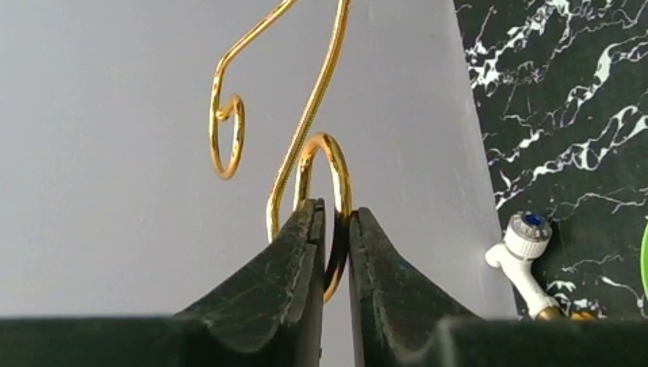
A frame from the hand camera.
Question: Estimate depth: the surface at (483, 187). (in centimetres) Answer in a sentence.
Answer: The distance from the camera to the surface at (483, 187) is 62.5 centimetres.

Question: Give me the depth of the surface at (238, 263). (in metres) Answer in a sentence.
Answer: The surface at (238, 263) appears at a camera distance of 0.517 metres.

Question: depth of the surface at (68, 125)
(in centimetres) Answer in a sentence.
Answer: The surface at (68, 125) lies at roughly 50.0 centimetres from the camera.

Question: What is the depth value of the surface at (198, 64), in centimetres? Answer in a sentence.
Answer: Relative to the camera, the surface at (198, 64) sits at a depth of 55.7 centimetres.

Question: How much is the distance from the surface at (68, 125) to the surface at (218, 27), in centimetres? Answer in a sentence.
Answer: distance from the surface at (68, 125) to the surface at (218, 27) is roughly 17.1 centimetres

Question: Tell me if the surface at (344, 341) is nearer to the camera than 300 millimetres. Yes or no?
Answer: no

